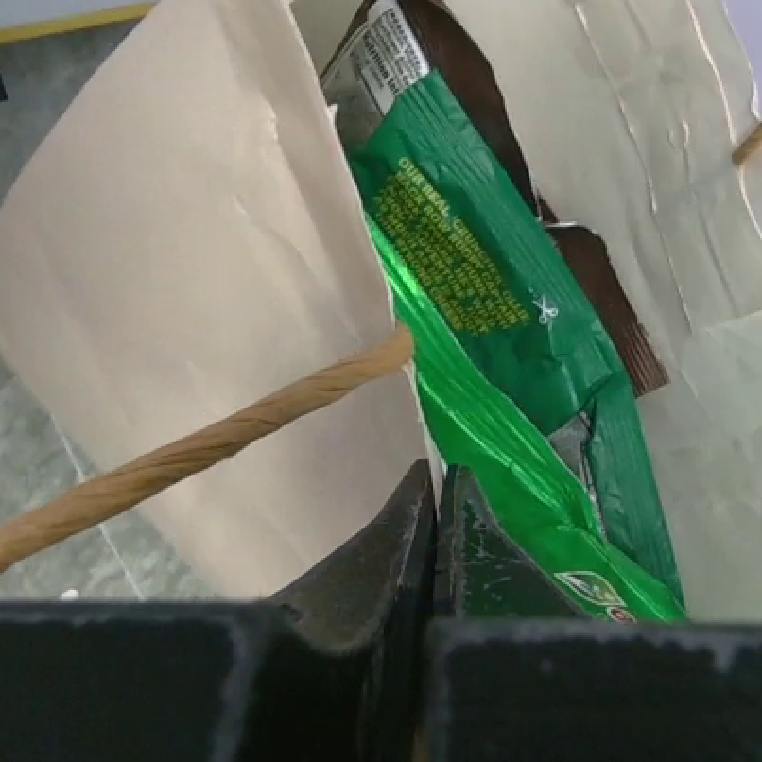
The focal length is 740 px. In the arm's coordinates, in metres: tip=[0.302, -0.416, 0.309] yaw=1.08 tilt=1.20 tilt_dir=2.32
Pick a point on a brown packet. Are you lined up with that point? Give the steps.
Brown packet: pixel (405, 34)
Spot straight below the gripper: (119, 517)
Gap right in the image ≈ 0.001 m
Gap up in the image ≈ 0.124 m
Image right, in the arm's axes = (cos(yaw), sin(yaw)) = (cos(1.08), sin(1.08)) = (0.471, 0.882)
Image up, in the arm's axes = (-sin(yaw), cos(yaw)) = (-0.882, 0.471)
Move = gap right × image right + gap up × image up = 0.001 × (0.471, 0.882) + 0.124 × (-0.882, 0.471) = (-0.109, 0.059) m
New position = tip + move = (0.302, -0.416) + (-0.109, 0.059) = (0.193, -0.357) m
Length of the move = √((-0.109)² + 0.059²) = 0.124 m
Lined up (within 0.02 m)? 0.124 ≥ 0.02, so no
